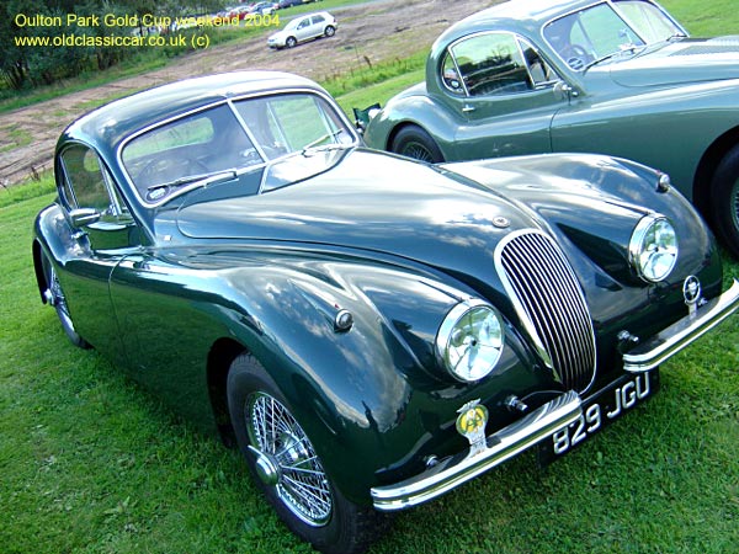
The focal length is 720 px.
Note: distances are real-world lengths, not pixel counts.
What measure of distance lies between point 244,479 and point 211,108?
2028mm

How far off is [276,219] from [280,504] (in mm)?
1280

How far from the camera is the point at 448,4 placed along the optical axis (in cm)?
3338

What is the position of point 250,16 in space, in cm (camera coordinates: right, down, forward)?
(-793, -1738, 4794)

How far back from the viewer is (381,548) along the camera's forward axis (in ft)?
9.27

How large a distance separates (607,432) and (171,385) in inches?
81.9

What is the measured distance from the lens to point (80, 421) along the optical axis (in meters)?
4.32

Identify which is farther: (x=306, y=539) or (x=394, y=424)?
(x=306, y=539)

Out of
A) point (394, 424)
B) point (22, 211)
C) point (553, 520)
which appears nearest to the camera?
point (394, 424)

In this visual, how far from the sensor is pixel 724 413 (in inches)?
127

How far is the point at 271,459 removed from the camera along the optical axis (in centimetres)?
291

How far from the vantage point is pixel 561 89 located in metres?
5.47

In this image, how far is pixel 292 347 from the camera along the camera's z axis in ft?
8.29

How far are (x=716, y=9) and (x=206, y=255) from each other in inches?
554

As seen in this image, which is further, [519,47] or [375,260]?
[519,47]

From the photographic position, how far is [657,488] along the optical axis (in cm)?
287

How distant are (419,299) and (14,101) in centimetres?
3750

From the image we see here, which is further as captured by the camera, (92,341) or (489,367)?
(92,341)

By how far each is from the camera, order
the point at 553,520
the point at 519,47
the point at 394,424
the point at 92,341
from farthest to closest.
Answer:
the point at 519,47 → the point at 92,341 → the point at 553,520 → the point at 394,424

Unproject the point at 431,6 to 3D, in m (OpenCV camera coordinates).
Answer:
(2.95, -12.84, 34.12)

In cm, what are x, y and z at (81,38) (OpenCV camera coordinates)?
(-1508, -1249, 3766)

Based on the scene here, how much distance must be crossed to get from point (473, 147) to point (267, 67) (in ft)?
76.9

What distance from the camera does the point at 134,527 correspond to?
3.27 metres
